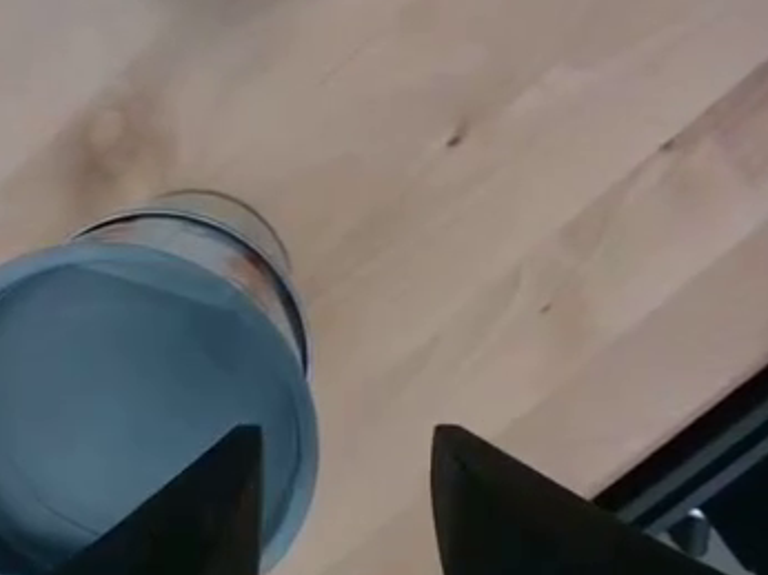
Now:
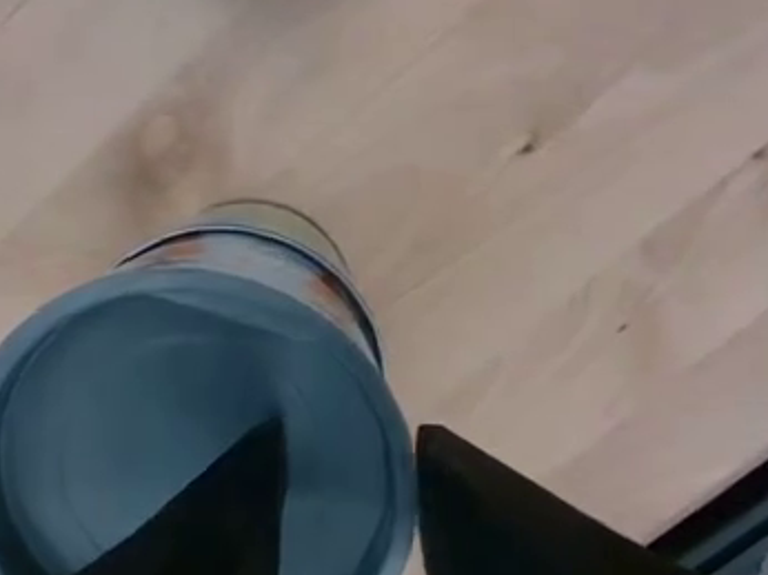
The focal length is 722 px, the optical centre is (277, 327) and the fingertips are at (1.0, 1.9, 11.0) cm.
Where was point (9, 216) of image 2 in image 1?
out of view
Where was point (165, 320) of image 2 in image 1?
[96, 283]
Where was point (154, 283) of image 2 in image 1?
[83, 255]
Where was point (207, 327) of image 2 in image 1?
[133, 288]
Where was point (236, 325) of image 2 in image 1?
[157, 292]
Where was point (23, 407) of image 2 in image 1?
out of view
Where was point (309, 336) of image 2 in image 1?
[224, 304]
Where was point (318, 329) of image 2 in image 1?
[230, 298]
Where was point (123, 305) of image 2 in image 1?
[54, 276]
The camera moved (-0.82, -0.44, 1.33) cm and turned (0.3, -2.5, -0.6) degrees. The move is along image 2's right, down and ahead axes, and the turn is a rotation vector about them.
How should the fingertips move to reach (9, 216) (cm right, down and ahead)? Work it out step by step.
In image 1: out of view, so can't triangulate
Depth: about 24.0 cm
Right of the camera = (x - centre x) * depth / focal length = (9 - 277) * 24.0 / 722 = -8.9 cm
Down from the camera = (y - centre y) * depth / focal length = (216 - 327) * 24.0 / 722 = -3.7 cm
From the fingertips = (right, down, depth) - fingertips = (-8.9, -3.7, 24.0) - (1.0, 1.9, 11.0) = (-9.9, -5.6, 13.0) cm
Between the fingers? no
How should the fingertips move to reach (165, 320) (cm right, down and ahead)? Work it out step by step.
In image 1: (96, 283)
Lens distortion: small
Without the rotation = (96, 283) rotated by (-0.3, 2.5, 0.6) degrees = (130, 285)
Parallax in x = 130 - 165 = -35 px
Pixels from centre = 130 - 277 = -147 px
Depth = (focal length * move right - pixels from centre * move ahead) / parallax = (722 * (-0.82) - (-147) * 1.33) / (-35) = (-592.04 - (-195.51)) / (-35) = -396.53 / (-35) = 11.3 cm
Right of the camera = (x - centre x) * depth / focal length = (165 - 277) * 11.3 / 722 = -1.8 cm
Down from the camera = (y - centre y) * depth / focal length = (320 - 327) * 11.3 / 722 = -0.1 cm
From the fingertips = (right, down, depth) - fingertips = (-1.8, -0.1, 11.3) - (1.0, 1.9, 11.0) = (-2.8, -2.0, 0.3) cm
Between the fingers? maybe
